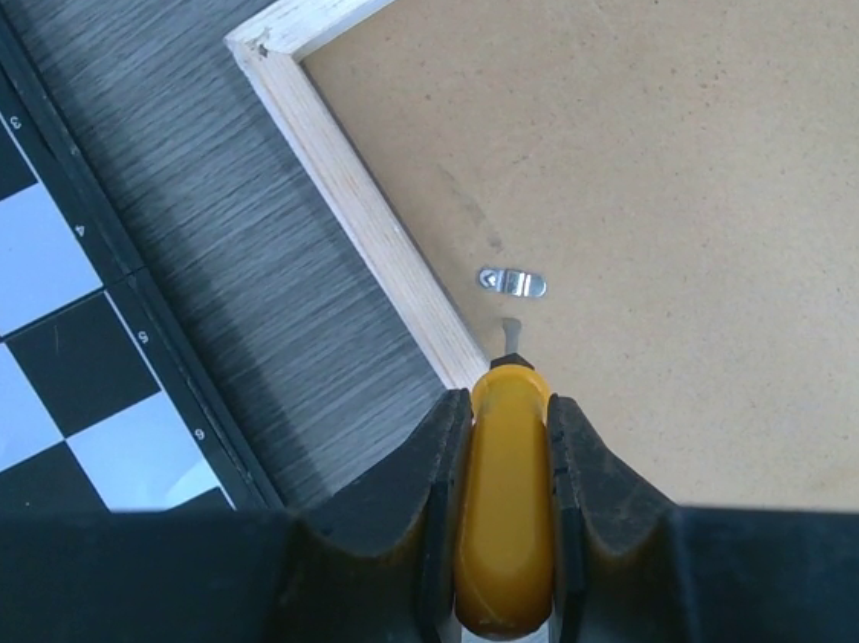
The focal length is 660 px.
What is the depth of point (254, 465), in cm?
21.1
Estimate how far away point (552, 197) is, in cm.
21.8
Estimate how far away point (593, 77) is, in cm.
21.3
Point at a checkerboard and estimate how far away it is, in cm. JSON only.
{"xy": [46, 410], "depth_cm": 20.6}
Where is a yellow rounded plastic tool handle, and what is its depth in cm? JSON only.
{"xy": [495, 520], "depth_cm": 7.9}
